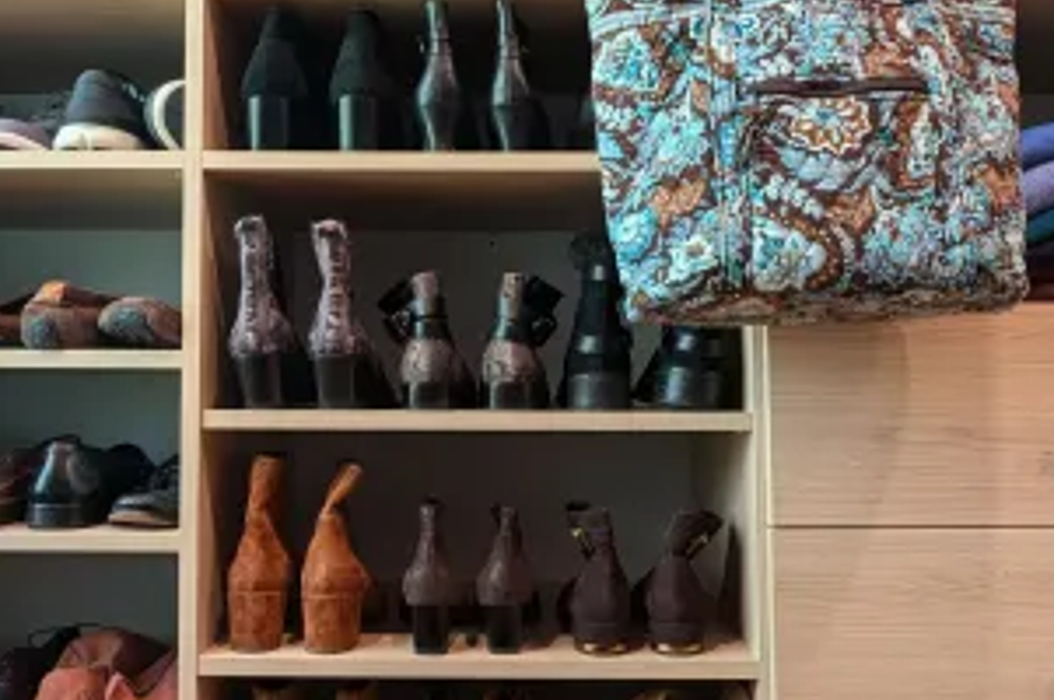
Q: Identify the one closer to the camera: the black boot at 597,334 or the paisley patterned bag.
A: the paisley patterned bag
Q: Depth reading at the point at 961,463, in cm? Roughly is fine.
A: ~129 cm
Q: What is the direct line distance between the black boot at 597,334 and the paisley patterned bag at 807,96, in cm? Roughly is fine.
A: ~37 cm
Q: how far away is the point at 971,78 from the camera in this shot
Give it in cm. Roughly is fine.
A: ~119 cm
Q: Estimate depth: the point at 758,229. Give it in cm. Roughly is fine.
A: ~114 cm
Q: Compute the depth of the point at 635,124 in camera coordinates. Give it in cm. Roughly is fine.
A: ~120 cm
